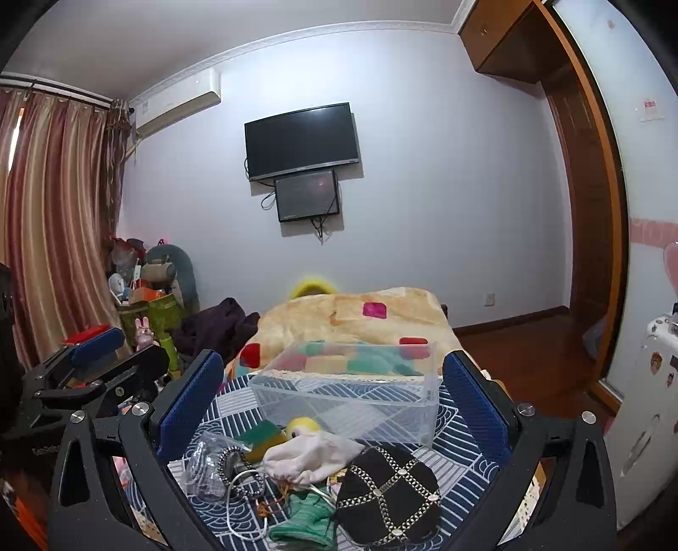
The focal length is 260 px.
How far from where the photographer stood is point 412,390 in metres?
0.390

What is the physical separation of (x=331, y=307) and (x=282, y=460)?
2.471 ft

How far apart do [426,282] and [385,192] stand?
66.4 cm

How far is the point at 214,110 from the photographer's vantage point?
155.0 cm

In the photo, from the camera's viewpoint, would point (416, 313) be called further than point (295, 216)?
No

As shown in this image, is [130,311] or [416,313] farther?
[130,311]

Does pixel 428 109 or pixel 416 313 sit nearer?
pixel 416 313

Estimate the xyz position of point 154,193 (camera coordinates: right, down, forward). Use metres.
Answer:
(-1.456, -0.727, 1.708)

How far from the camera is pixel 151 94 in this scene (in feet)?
4.627

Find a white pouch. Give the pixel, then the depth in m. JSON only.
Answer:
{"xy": [305, 458], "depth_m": 0.217}

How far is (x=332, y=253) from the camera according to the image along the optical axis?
1.713 metres

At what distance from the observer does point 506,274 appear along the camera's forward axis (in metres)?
1.643

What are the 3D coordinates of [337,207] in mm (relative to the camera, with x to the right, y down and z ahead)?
(42, -463, 1586)

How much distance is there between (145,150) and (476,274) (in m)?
2.885

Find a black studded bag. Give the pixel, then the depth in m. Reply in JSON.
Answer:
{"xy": [388, 496], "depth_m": 0.174}

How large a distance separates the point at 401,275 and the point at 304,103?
1377 millimetres

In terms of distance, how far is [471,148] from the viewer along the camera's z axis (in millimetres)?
1473

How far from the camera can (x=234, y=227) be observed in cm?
172.3

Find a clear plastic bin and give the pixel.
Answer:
[352, 392]

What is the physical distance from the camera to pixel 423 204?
1.596 metres
